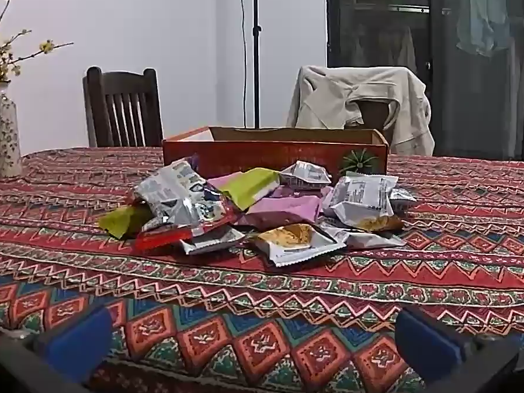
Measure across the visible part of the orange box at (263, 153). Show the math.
Physical size ~ 31.5 cm
Opposite edges: (163, 152), (386, 155)
Apparent size = sqrt((386 - 163)**2 + (155 - 152)**2) = 223 px
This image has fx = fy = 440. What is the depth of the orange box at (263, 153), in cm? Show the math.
Depth = focal length * physical size / apparent size = 440 * 31.5 / 223 = 62.2 cm
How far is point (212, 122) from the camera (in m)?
2.200
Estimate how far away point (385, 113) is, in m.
1.474
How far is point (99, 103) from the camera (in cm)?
115.9
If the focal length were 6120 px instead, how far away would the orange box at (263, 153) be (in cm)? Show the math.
Depth = focal length * physical size / apparent size = 6120 * 31.5 / 223 = 864.5 cm
